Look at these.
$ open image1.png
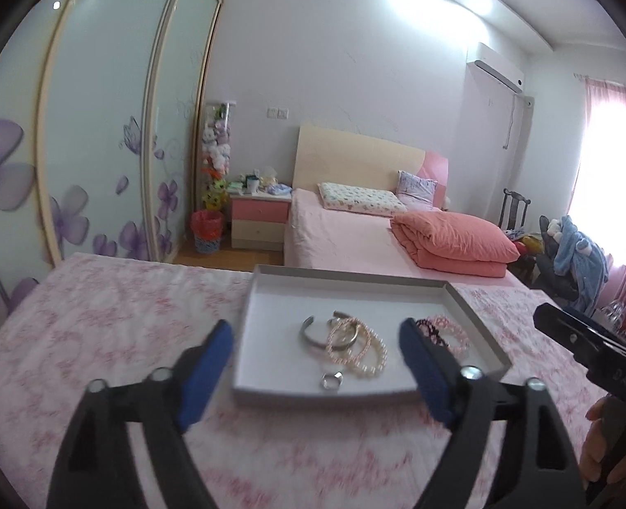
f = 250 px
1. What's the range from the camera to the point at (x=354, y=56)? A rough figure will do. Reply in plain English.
From where the picture was taken, the point at (x=354, y=56) is about 168 centimetres away.
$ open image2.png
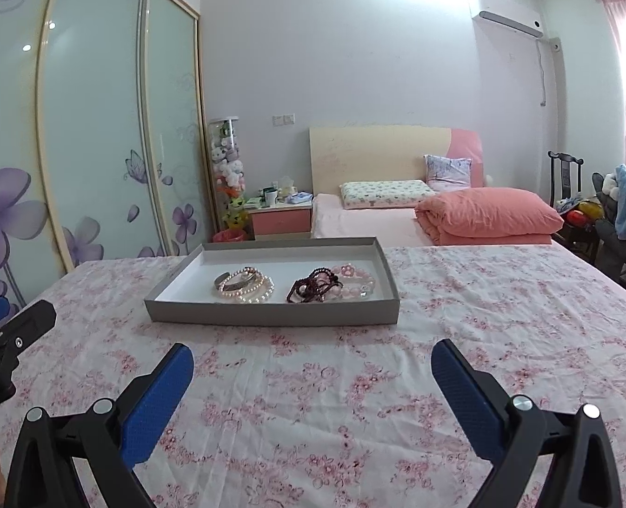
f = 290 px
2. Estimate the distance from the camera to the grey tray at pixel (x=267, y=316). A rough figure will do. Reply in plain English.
Along the camera's viewing axis, the grey tray at pixel (x=267, y=316) is 32 centimetres out.
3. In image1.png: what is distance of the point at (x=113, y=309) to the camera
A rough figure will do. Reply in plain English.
The image puts the point at (x=113, y=309) at a depth of 26 centimetres.
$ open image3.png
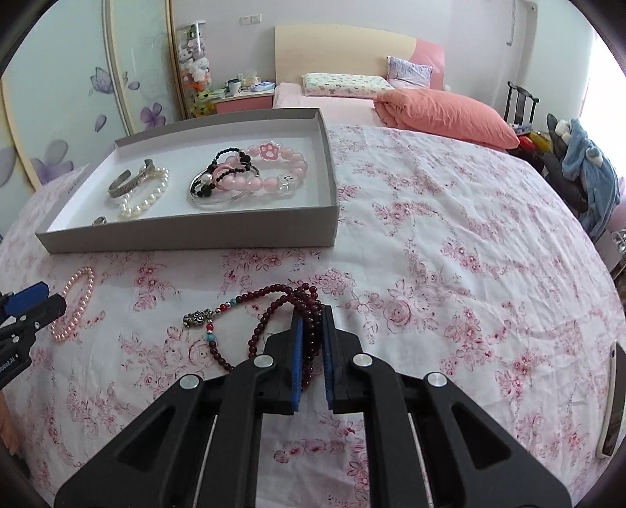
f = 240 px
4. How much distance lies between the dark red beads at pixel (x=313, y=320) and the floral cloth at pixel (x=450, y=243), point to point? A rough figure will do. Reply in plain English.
The actual distance between the dark red beads at pixel (x=313, y=320) and the floral cloth at pixel (x=450, y=243) is close to 13 centimetres.
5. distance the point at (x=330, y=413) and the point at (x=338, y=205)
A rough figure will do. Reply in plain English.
Measured in 3D, the distance from the point at (x=330, y=413) to the point at (x=338, y=205) is 11 centimetres.
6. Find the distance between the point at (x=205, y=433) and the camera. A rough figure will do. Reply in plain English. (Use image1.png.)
The z-distance from the camera to the point at (x=205, y=433) is 16 centimetres.
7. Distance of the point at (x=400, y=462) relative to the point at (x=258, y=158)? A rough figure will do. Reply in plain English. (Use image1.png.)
In the real scene, the point at (x=258, y=158) and the point at (x=400, y=462) are separated by 220 centimetres, point to point.
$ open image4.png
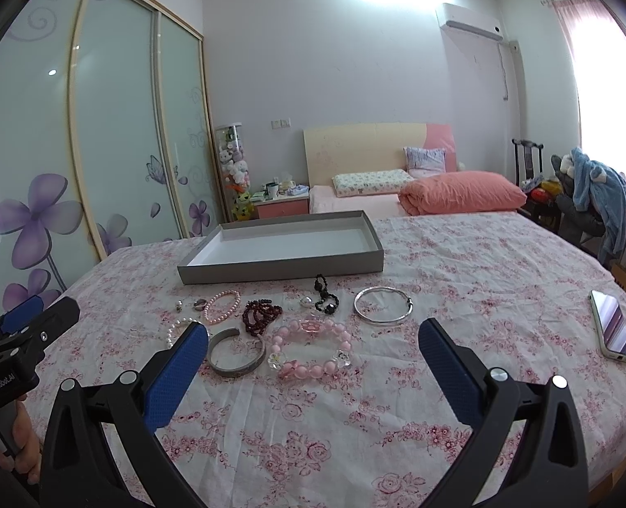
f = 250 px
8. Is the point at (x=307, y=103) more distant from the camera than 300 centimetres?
Nope.
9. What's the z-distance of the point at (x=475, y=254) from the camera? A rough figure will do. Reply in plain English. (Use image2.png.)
Along the camera's viewing axis, the point at (x=475, y=254) is 48 centimetres out.
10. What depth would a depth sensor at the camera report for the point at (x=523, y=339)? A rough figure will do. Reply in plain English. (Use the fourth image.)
Measured from the camera, the point at (x=523, y=339) is 19 centimetres away.
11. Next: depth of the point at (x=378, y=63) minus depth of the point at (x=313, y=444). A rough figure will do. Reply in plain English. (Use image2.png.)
The front-to-back separation from the point at (x=313, y=444) back to the point at (x=378, y=63) is 174 centimetres.
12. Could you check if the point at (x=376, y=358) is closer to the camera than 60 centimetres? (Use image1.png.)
Yep.
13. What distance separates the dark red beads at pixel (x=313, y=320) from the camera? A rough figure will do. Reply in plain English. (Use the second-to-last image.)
The camera sees the dark red beads at pixel (x=313, y=320) at a depth of 11 centimetres.
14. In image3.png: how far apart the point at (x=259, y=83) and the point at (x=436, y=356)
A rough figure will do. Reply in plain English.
Between the point at (x=259, y=83) and the point at (x=436, y=356), the distance is 210 centimetres.
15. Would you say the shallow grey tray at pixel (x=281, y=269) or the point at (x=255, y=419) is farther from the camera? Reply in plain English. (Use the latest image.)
Out of the shallow grey tray at pixel (x=281, y=269) and the point at (x=255, y=419), the one further from the camera is the shallow grey tray at pixel (x=281, y=269).
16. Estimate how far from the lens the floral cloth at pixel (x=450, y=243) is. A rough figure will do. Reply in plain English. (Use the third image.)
The camera's distance to the floral cloth at pixel (x=450, y=243) comes out to 17 centimetres.
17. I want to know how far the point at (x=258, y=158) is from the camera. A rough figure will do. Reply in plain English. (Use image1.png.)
The point at (x=258, y=158) appears at a camera distance of 204 centimetres.
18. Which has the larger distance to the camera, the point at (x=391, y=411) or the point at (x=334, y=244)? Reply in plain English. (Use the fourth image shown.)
Of the point at (x=391, y=411) and the point at (x=334, y=244), the one farther from the camera is the point at (x=334, y=244).
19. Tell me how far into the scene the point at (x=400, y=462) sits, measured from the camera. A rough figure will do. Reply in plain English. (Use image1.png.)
The z-distance from the camera to the point at (x=400, y=462) is 16 centimetres.
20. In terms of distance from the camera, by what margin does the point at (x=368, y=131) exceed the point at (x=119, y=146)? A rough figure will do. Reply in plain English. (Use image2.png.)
Depth-wise, the point at (x=368, y=131) exceeds the point at (x=119, y=146) by 94 centimetres.
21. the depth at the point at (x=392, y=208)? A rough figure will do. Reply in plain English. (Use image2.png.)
The distance between the lens and the point at (x=392, y=208) is 184 centimetres.
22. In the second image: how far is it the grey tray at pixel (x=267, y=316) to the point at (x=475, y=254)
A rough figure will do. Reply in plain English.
A string stretched from the grey tray at pixel (x=267, y=316) to the point at (x=475, y=254) would measure 39 centimetres.
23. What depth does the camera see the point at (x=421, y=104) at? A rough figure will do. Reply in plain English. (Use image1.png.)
The estimated depth of the point at (x=421, y=104) from the camera is 193 centimetres.
